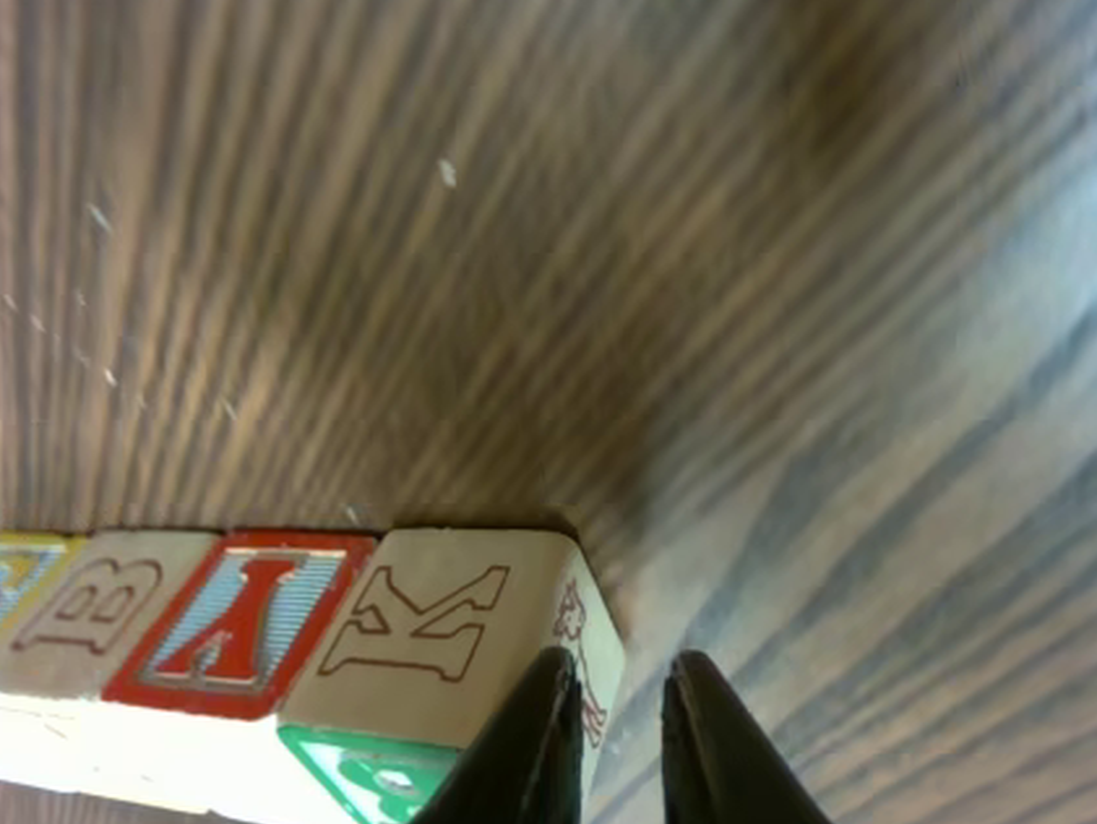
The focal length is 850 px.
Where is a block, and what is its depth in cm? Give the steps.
Location: (470, 598)
Opposite edges: (282, 709), (615, 634)
Size in the image = √((615 - 282)² + (709 - 634)²) = 341 px
Real size ≈ 4.4 cm
Distance = focal length · real size / size in the image = 850 · 4.4 / 341 = 11.0 cm
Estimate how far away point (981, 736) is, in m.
0.12
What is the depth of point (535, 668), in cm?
8.6
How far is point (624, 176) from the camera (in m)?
0.08
